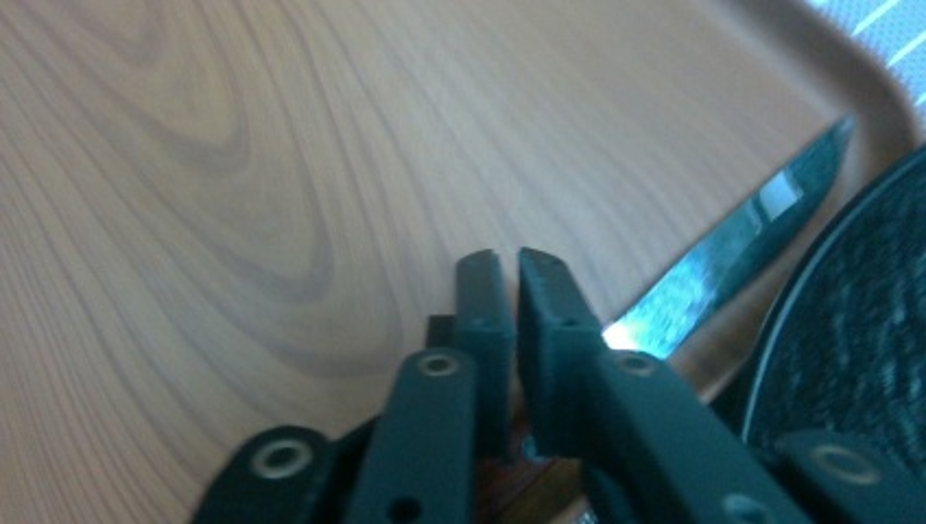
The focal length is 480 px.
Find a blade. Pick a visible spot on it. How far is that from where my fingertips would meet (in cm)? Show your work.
Where the fingertips would meet: at (499, 289), depth ~ 11.2 cm
Blade: at (730, 256), depth ~ 11.9 cm
Forward = object depth - fingertip depth = 11.9 - 11.2 = 0.7 cm
Right of the fingertips ~ 5.9 cm
Down from the fingertips ~ -0.8 cm
Total distance = sqrt(forward**2 + right**2 + down**2) = sqrt(0.7**2 + 5.9**2 + (-0.8)**2) = 6.0 cm
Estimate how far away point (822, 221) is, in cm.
12.1
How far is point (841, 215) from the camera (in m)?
0.101
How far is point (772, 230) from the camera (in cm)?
12.1
